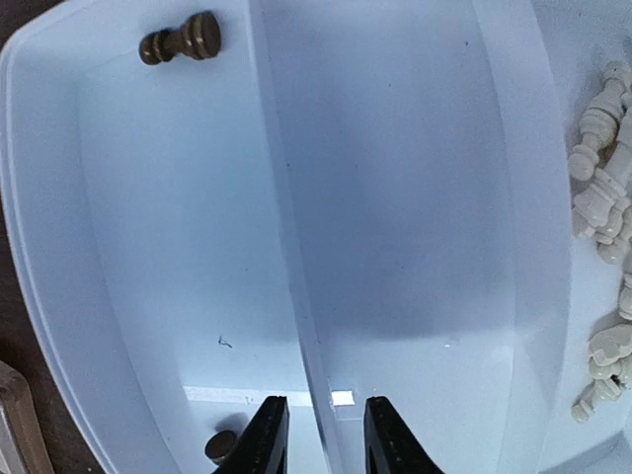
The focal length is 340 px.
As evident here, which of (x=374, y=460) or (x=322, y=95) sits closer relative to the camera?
(x=374, y=460)

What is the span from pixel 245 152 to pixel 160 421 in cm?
12.0

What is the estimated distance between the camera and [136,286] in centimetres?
11.2

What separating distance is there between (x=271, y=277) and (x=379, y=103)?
6.8 cm

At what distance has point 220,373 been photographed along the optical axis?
0.117 m

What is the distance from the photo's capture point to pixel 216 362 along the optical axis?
0.382 ft

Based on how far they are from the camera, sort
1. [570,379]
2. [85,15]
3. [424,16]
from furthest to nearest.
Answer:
[570,379] > [424,16] > [85,15]

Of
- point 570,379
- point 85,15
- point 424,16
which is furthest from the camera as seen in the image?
point 570,379

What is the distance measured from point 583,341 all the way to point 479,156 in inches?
3.97

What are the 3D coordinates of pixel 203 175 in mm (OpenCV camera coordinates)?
(-39, -20, 106)

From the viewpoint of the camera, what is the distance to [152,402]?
0.120m

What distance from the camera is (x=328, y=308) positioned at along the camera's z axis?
113 millimetres

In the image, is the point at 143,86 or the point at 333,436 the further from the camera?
the point at 333,436

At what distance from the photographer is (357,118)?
103mm

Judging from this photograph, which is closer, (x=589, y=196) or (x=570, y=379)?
(x=589, y=196)

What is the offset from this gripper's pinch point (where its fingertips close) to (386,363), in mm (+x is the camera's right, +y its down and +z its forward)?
(23, -7, 24)

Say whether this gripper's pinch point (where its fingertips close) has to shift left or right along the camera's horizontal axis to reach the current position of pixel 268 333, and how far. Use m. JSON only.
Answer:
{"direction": "left", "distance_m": 0.020}

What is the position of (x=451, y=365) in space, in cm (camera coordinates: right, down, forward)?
(5.1, 5.1, 11.7)

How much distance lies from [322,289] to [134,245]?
0.229 ft

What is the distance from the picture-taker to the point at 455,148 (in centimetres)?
10.4

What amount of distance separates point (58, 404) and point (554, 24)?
0.297 m

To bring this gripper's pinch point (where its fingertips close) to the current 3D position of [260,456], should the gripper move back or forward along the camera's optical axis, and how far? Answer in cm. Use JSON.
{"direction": "back", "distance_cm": 3.0}

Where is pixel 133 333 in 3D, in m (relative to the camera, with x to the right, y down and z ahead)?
(-0.074, 0.039, 0.115)

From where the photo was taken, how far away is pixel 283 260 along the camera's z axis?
0.110 m

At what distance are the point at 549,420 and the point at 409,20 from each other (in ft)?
0.616

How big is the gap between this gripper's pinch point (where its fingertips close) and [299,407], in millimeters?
32

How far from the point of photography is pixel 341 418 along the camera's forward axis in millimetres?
120
